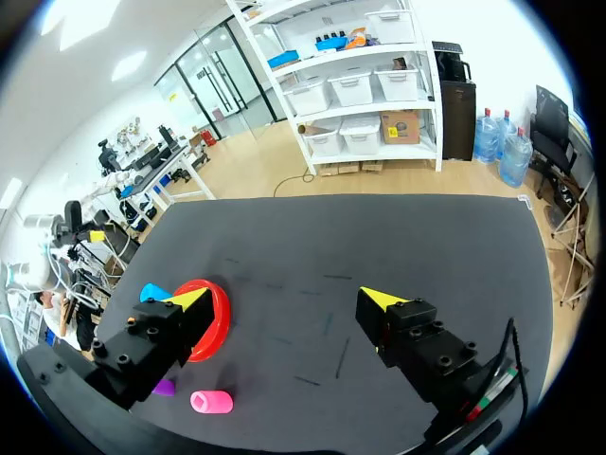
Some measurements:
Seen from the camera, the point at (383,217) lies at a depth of 32.9 centimetres.
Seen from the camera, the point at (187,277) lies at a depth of 42.0 centimetres.
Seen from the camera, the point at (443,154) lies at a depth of 119.1 centimetres.
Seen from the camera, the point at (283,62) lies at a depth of 106.2 centimetres.
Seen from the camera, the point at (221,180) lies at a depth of 248.6 centimetres.
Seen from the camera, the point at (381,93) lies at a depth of 109.7 centimetres.
